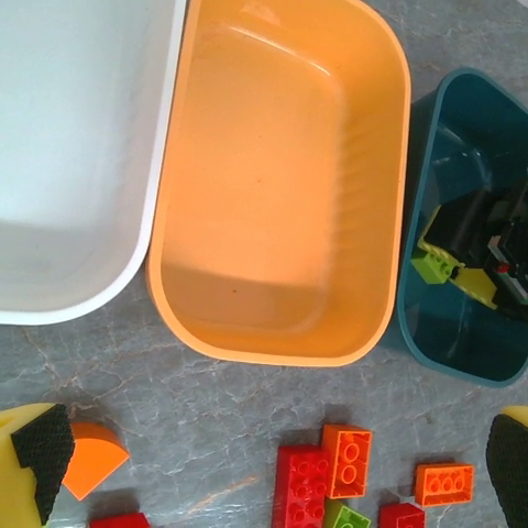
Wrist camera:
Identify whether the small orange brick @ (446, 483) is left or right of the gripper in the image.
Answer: right
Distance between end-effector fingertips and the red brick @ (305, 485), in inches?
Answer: roughly 9.4 inches
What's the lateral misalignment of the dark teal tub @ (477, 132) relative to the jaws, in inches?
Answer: right: 7.6 inches
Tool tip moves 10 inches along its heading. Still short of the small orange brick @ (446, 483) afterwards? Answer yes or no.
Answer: no
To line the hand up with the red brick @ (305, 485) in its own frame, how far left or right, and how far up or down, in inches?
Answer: right: 0.7 inches, then down: 7.7 inches
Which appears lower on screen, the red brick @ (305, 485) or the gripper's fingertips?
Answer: the red brick @ (305, 485)
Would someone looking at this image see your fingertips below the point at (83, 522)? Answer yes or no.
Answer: no
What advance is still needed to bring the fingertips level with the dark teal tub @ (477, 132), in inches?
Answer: roughly 14.5 inches
